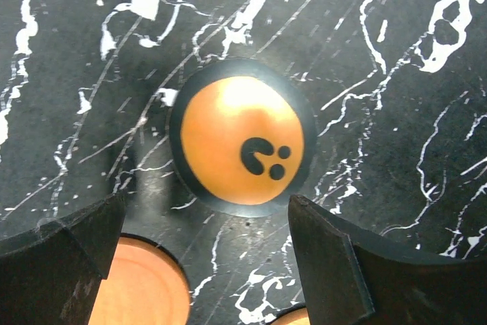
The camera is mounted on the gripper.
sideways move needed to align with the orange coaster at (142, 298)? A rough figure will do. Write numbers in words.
left four centimetres
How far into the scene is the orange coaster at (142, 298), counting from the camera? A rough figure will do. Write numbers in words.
eighteen centimetres
